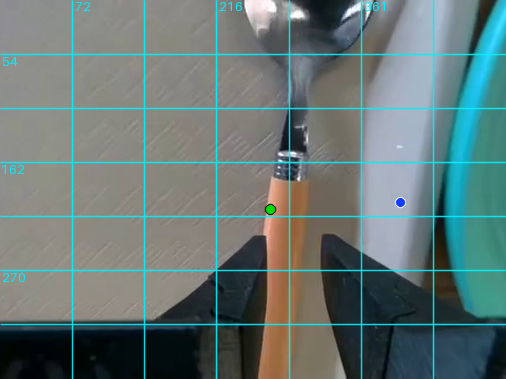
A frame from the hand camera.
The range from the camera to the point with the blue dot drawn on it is 115 mm.
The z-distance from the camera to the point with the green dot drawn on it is 126 mm.
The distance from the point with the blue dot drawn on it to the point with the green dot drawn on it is 45 mm.
